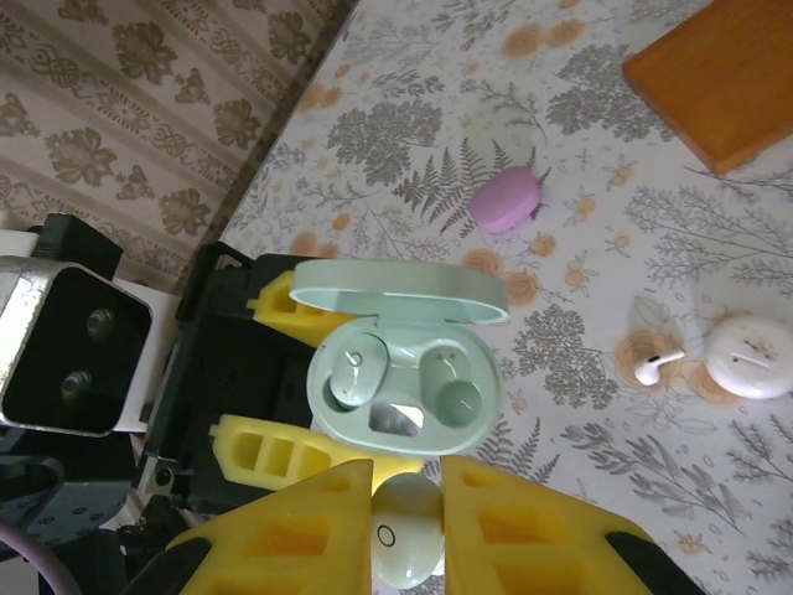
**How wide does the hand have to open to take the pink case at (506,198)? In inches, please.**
Around 2.3 in, I'd say.

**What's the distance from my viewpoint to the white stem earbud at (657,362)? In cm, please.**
Roughly 30.6 cm.

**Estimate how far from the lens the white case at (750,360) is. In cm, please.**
Somewhere near 27.4 cm.

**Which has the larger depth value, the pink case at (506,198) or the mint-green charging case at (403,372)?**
The more distant is the pink case.

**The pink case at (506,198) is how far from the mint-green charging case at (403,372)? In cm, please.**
27.9 cm or so.

